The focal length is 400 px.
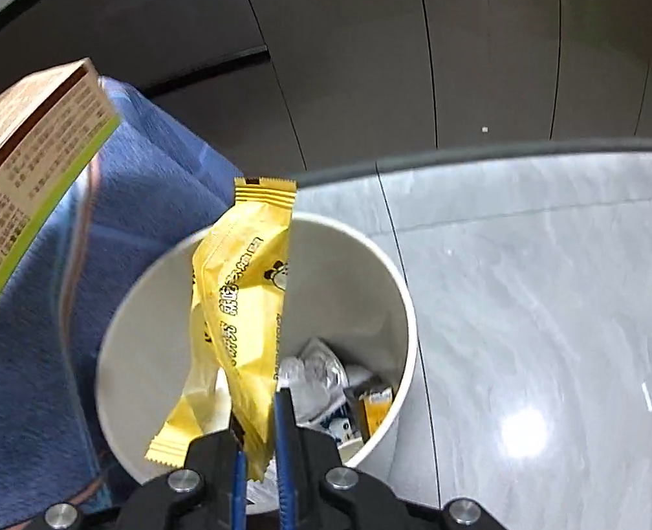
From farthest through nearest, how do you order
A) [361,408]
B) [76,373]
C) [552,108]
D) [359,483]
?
[552,108], [361,408], [76,373], [359,483]

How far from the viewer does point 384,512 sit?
0.217 ft

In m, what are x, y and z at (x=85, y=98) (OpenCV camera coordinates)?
(-0.083, -0.063, 0.116)

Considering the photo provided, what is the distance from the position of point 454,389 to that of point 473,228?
0.376 meters

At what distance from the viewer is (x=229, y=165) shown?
1.542 ft

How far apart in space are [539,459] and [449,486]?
16.4cm

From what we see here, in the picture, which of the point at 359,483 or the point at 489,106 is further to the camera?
the point at 489,106

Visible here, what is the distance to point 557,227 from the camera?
0.813 metres

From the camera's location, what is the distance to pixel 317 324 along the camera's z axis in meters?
0.365

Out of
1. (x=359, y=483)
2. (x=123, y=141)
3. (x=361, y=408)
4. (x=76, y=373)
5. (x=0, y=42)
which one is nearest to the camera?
(x=359, y=483)

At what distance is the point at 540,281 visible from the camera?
0.740 m

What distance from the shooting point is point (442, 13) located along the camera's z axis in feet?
2.234

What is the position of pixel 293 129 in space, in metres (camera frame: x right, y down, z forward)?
(-0.067, -0.320, 0.898)

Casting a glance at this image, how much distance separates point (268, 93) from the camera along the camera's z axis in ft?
2.688

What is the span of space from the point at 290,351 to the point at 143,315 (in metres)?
0.168

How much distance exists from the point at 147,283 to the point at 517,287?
707 mm

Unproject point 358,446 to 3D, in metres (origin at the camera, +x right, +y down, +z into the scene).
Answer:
(0.031, 0.150, 0.308)

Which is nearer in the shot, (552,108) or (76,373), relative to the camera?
(76,373)

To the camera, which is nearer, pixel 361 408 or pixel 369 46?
pixel 361 408

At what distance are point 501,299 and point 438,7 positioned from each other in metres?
0.598

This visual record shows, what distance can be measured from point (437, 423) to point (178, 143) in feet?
1.869

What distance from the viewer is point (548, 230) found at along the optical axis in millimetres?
813

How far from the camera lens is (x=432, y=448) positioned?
590 mm
